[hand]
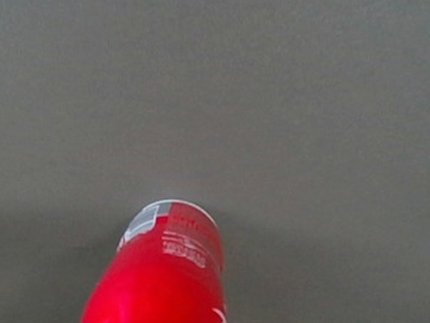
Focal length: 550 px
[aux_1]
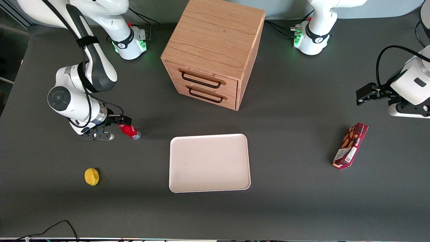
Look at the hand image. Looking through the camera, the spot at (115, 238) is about 284 mm away.
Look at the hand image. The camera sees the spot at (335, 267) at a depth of 291 mm.
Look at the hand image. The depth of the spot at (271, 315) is 293 mm.
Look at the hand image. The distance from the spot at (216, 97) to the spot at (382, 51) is 84 mm.
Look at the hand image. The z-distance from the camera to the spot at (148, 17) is 271 mm.
